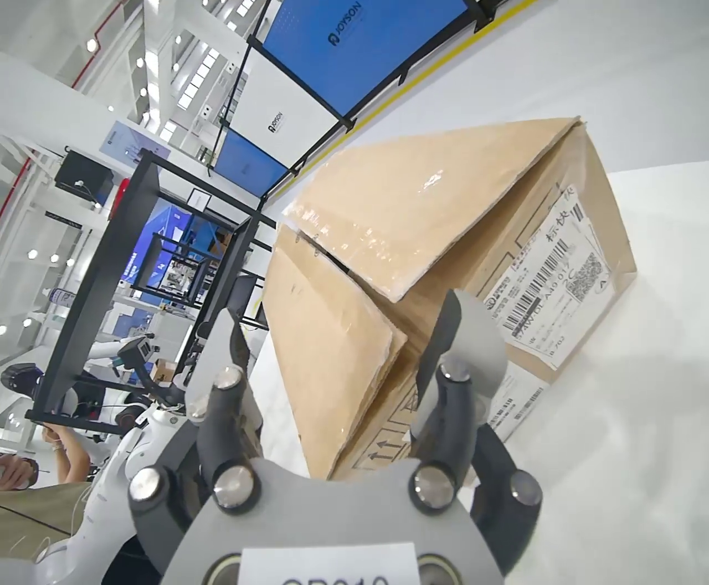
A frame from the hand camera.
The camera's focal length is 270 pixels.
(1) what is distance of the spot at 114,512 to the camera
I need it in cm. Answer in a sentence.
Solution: Looking through the camera, the spot at 114,512 is about 38.7 centimetres away.
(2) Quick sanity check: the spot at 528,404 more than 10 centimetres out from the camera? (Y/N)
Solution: Y
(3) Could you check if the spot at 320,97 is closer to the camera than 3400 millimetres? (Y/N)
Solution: Y
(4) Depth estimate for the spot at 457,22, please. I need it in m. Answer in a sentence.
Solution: The range from the camera to the spot at 457,22 is 1.630 metres.
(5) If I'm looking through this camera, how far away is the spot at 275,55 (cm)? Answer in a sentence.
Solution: From the viewpoint of this photo, the spot at 275,55 is 223.7 centimetres away.
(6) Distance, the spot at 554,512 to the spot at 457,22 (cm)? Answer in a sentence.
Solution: The real-world distance between the spot at 554,512 and the spot at 457,22 is approximately 247.2 centimetres.
